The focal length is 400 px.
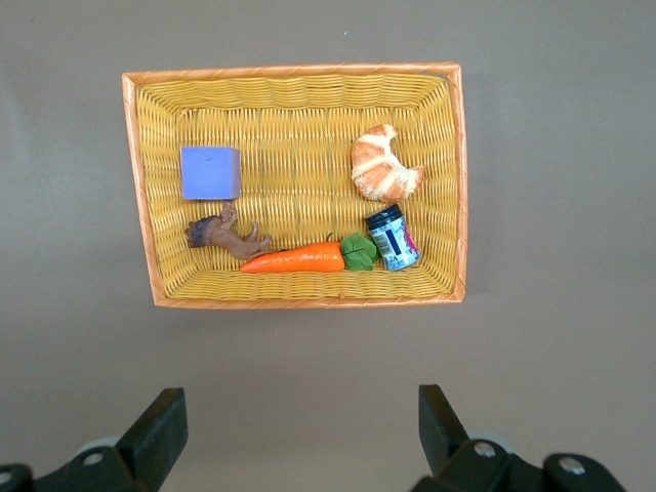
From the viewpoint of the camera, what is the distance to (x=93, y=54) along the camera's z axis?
514 mm

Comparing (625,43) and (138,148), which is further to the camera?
(625,43)

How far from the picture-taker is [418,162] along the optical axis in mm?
518

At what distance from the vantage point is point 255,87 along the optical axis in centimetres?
47.0

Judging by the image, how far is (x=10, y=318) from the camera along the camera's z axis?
572 mm

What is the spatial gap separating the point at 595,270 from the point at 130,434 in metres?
0.605

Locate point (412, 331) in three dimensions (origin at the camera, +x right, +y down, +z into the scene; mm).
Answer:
(117, 119, 564)

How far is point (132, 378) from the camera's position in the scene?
0.584 meters

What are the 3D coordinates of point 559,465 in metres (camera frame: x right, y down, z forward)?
(0.056, 0.053, 0.096)

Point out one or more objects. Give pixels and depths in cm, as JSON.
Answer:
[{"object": "small can", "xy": [392, 236], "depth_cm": 49.6}, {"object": "carrot", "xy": [298, 259], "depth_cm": 52.0}, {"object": "yellow tray", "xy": [145, 185], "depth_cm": 47.4}, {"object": "brown toy animal", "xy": [227, 234], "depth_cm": 51.6}, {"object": "croissant", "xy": [384, 165], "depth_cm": 48.8}, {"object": "purple cube", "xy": [210, 170], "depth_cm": 47.2}]

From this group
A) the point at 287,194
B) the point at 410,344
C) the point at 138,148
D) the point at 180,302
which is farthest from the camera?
the point at 410,344

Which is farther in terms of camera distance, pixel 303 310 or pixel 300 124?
pixel 303 310

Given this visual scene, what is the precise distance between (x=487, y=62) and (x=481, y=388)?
451mm

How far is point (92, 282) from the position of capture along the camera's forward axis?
1.843 ft

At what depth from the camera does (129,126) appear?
1.496ft

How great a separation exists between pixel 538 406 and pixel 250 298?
44.7 cm

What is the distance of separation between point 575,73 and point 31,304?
2.662 ft

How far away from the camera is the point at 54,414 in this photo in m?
0.595
